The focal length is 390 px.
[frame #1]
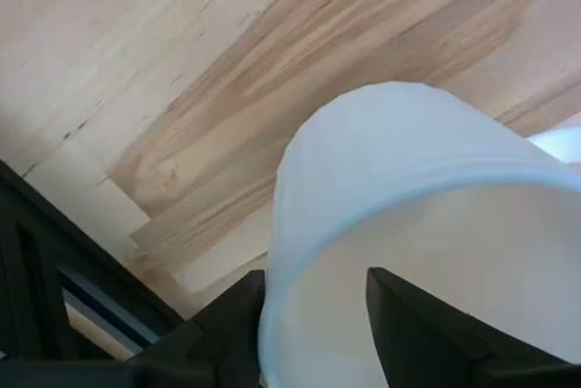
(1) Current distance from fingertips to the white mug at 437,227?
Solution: 9.1 cm
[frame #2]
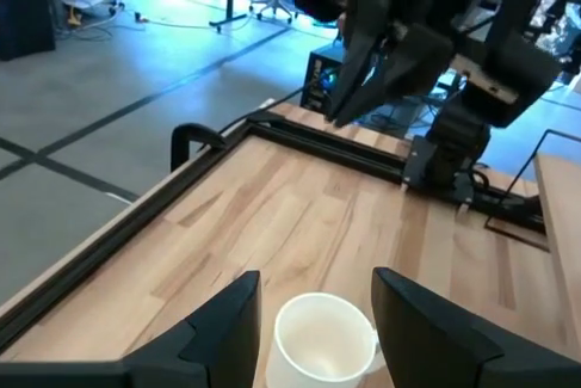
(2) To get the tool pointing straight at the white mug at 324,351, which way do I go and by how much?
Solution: right by 3.5 cm, then down by 20.5 cm
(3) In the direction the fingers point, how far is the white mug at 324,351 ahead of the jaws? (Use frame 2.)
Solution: 22.7 cm
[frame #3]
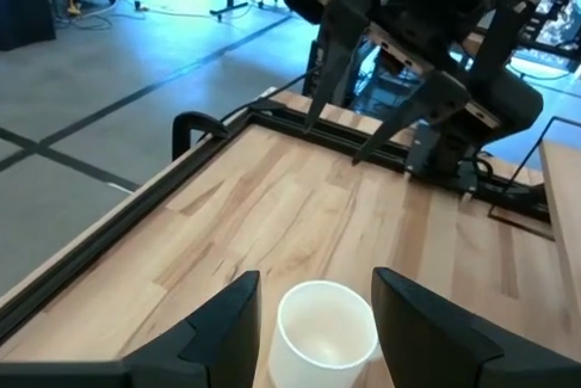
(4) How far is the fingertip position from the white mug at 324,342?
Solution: 30.9 cm
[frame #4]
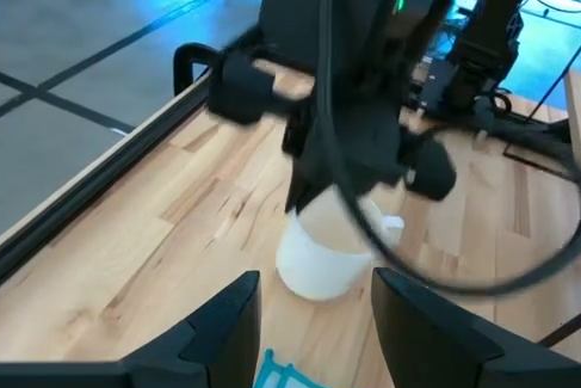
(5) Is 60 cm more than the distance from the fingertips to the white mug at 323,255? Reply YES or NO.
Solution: YES
